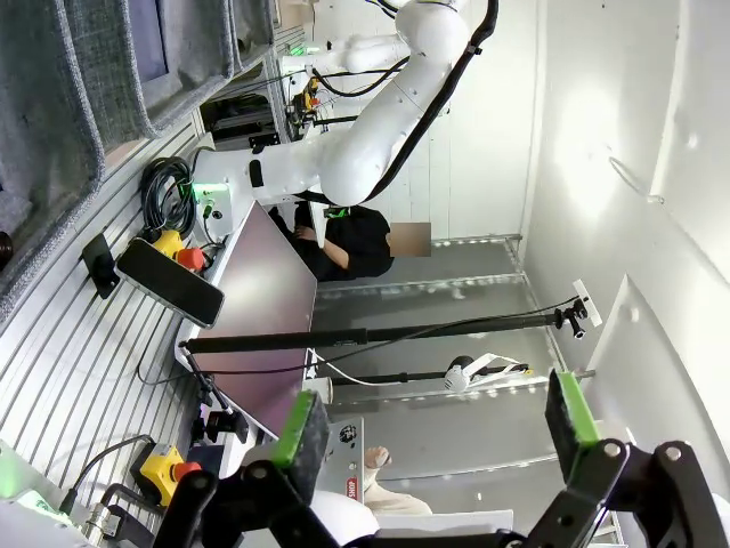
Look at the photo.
Input: Camera-to-surface at column 590, row 93 range, in cm?
Output: roughly 236 cm
Input: Distance from camera: which is greater, the surface at column 520, row 473 or the surface at column 681, row 417?
Output: the surface at column 520, row 473
Input: depth of the surface at column 494, row 437
Measure in cm.
Output: roughly 280 cm
